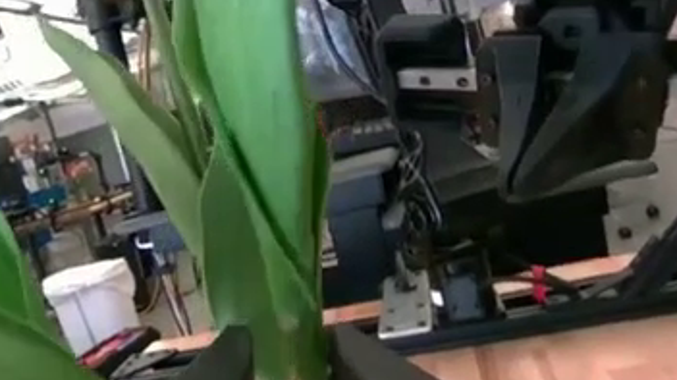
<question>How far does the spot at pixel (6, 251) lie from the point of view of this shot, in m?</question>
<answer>0.094</answer>
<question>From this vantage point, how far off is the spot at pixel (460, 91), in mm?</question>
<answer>345</answer>
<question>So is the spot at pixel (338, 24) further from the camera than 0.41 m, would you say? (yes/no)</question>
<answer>Yes.</answer>
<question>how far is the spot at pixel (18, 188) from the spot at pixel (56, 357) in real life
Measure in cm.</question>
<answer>461.1</answer>
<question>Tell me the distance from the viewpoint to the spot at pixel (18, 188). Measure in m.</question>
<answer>4.132</answer>
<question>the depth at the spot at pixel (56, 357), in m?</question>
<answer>0.088</answer>
